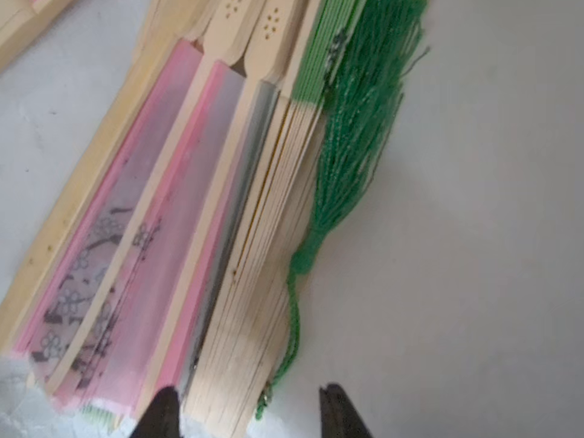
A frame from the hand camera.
Which has the lower depth value, pixel x=493, y=91 or pixel x=3, y=155? Tell me briefly.

The nearer one is pixel x=3, y=155.

Of the two, pixel x=305, y=54 and pixel x=507, y=40, which is closest to the camera? Tell me briefly.

Closer: pixel x=305, y=54

Measure the straight-line distance from pixel x=417, y=379 to pixel x=333, y=421. Tell me briefly.

I get 0.073 m.

what is distance of pixel x=333, y=421 to the camera
Tell me briefly.

I'd say 0.088 m.

